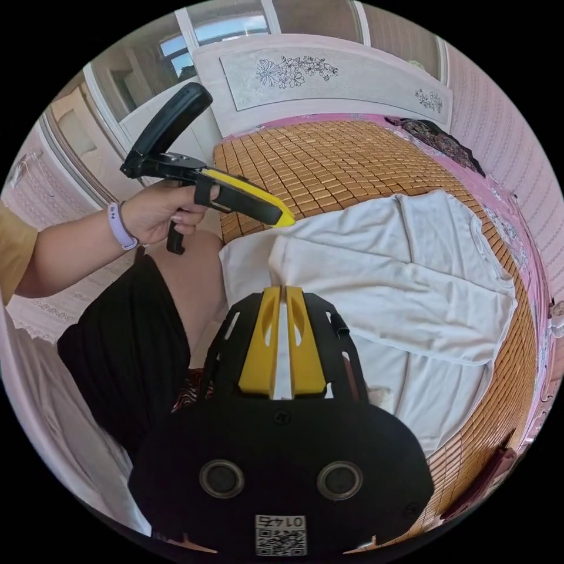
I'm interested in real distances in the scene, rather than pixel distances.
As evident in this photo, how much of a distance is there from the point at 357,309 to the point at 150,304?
0.277 metres

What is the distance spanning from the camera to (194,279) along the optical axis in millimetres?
235

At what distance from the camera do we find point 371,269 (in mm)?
220

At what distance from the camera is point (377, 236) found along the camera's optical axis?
9.29 inches

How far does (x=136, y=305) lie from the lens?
0.163 metres

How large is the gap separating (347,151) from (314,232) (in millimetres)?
344

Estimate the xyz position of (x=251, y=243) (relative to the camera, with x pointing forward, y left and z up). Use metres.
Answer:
(0.263, 0.052, 0.074)

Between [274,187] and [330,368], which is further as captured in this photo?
[274,187]

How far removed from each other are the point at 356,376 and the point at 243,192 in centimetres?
15.1

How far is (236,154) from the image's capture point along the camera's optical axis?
1.362 ft

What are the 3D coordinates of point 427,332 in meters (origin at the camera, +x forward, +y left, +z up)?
(0.175, -0.204, -0.062)

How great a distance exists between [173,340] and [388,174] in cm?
56.0

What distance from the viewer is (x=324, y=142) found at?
0.387 meters

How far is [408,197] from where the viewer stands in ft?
0.833

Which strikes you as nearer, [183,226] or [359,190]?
[183,226]

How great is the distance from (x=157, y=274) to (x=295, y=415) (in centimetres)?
26.0

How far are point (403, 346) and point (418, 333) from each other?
0.101ft

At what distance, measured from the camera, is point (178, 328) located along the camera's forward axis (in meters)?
0.208

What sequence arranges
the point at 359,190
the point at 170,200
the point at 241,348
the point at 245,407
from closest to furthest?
the point at 245,407
the point at 241,348
the point at 170,200
the point at 359,190

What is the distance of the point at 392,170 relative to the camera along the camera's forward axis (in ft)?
1.010

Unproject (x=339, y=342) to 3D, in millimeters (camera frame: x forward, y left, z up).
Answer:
(75, -27, -26)

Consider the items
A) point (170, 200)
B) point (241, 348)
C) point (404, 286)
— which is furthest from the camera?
point (404, 286)

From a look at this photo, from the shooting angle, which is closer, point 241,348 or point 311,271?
point 241,348
